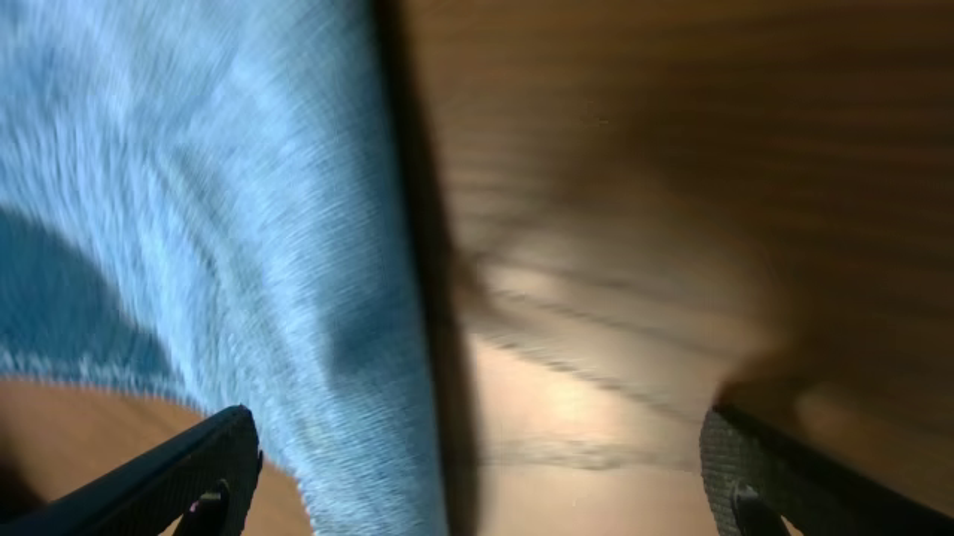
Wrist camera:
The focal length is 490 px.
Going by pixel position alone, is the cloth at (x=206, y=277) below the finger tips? No.
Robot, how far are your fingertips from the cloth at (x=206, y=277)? Roughly 110 millimetres.
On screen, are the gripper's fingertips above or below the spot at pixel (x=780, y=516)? Above.
